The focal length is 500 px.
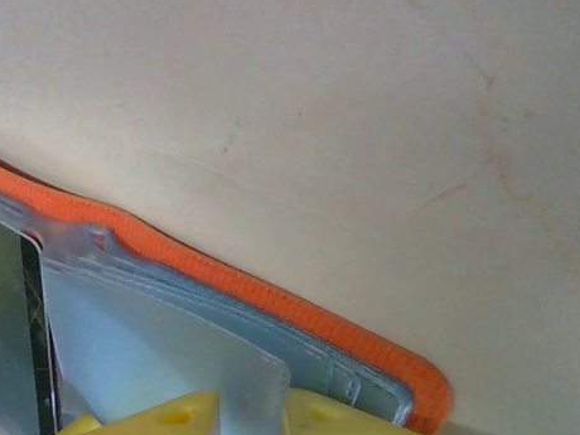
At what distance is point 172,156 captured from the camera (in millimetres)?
88

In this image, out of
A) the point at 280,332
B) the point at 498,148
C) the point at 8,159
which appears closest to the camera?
the point at 498,148

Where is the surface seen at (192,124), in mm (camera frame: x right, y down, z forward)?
(-17, -16, 84)

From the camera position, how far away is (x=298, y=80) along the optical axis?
0.072m

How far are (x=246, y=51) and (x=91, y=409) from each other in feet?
0.319

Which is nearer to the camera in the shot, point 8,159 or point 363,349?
point 363,349

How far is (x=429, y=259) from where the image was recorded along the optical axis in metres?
0.073

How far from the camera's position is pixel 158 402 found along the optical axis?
0.106 meters

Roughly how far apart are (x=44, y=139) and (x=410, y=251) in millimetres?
79

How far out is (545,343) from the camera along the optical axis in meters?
0.070

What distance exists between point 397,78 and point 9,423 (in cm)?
15.8

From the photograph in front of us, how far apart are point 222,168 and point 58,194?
0.043 m

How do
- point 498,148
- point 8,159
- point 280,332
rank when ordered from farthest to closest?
point 8,159 > point 280,332 > point 498,148

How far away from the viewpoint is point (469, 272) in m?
0.071

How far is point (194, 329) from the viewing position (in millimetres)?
92

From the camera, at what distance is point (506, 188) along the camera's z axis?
2.55 inches

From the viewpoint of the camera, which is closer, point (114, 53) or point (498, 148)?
point (498, 148)

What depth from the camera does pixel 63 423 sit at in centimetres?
13.0

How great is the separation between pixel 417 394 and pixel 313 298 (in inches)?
0.88

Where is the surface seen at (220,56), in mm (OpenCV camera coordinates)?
(-11, -25, 76)

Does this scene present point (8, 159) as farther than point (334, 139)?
Yes

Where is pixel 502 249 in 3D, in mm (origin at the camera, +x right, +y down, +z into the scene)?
(28, 4, 68)
